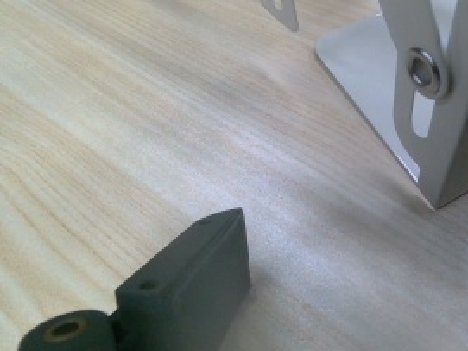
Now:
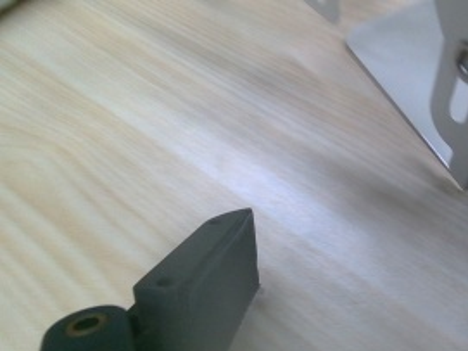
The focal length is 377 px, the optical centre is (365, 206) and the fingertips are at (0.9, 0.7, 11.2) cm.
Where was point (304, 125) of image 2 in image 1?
[267, 140]
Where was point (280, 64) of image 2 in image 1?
[245, 75]
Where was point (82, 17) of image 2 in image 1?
[43, 28]
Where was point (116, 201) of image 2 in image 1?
[59, 224]
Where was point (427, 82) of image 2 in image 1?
[391, 93]
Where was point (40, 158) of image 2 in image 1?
out of view
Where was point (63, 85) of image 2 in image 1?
[14, 100]
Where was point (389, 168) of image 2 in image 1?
[355, 186]
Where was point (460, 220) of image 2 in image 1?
[430, 243]
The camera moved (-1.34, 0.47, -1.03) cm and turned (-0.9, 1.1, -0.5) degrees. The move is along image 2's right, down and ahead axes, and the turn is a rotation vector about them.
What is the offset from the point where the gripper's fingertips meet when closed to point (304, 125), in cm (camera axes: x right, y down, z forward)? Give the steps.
Match in image 1: (267, 140)
Lens distortion: small
Without the rotation = (267, 140) rotated by (0.9, -1.1, 0.5) degrees = (260, 133)
Parallax in x = 260 - 304 = -44 px
Pixels from centre = 260 - 365 = -105 px
Depth = (focal length * move right - pixels from centre * move ahead) / parallax = (377 * (-1.34) - (-105) * (-1.03)) / (-44) = (-505.18 - 108.15) / (-44) = -613.33 / (-44) = 13.9 cm
Right of the camera = (x - centre x) * depth / focal length = (304 - 365) * 13.9 / 377 = -2.2 cm
Down from the camera = (y - centre y) * depth / focal length = (125 - 206) * 13.9 / 377 = -3.0 cm
From the fingertips = (right, down, depth) - fingertips = (-2.2, -3.0, 13.9) - (0.9, 0.7, 11.2) = (-3.1, -3.7, 2.7) cm
Is that point where the fingertips would close? no
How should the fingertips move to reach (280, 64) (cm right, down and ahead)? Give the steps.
Match in image 1: (245, 75)
Lens distortion: small
Without the rotation = (245, 75) rotated by (0.9, -1.1, 0.5) degrees = (237, 66)
Parallax in x = 237 - 280 = -43 px
Pixels from centre = 237 - 365 = -128 px
Depth = (focal length * move right - pixels from centre * move ahead) / parallax = (377 * (-1.34) - (-128) * (-1.03)) / (-43) = (-505.18 - 131.84) / (-43) = -637.02 / (-43) = 14.8 cm
Right of the camera = (x - centre x) * depth / focal length = (280 - 365) * 14.8 / 377 = -3.3 cm
Down from the camera = (y - centre y) * depth / focal length = (64 - 206) * 14.8 / 377 = -5.6 cm
From the fingertips = (right, down, depth) - fingertips = (-3.3, -5.6, 14.8) - (0.9, 0.7, 11.2) = (-4.2, -6.3, 3.6) cm
Is that point where the fingertips would close? no
